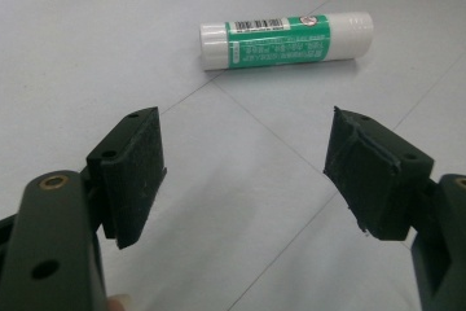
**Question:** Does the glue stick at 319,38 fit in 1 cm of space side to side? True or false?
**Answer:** false

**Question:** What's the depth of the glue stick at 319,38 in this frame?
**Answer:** ~15.3 cm

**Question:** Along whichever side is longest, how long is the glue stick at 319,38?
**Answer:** ~9.6 cm

